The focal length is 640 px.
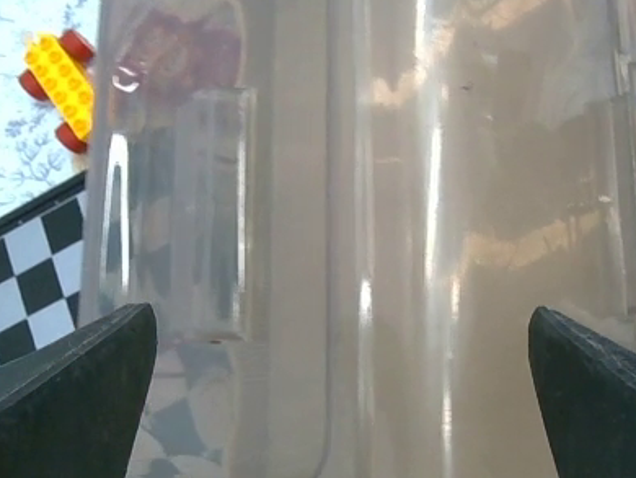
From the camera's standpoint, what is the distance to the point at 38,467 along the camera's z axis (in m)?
0.10

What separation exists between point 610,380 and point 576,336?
0.72 inches

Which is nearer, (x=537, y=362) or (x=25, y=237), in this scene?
(x=537, y=362)

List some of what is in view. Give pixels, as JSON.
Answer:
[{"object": "toolbox", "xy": [393, 175]}]

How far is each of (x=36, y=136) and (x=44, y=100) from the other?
31 mm

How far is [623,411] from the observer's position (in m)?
0.10

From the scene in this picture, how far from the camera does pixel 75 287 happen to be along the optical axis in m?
0.49

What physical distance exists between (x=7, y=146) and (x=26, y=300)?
5.71 inches

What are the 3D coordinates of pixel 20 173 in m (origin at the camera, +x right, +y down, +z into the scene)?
(-0.251, -0.055, 0.549)

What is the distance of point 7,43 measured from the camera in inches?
22.76

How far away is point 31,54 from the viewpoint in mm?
528

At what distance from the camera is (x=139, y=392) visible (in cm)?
14.2

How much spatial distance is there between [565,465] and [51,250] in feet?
1.51

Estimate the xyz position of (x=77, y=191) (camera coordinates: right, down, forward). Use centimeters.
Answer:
(-18.7, -3.7, 50.6)

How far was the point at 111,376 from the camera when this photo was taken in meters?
0.12

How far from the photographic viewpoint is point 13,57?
57.3 centimetres
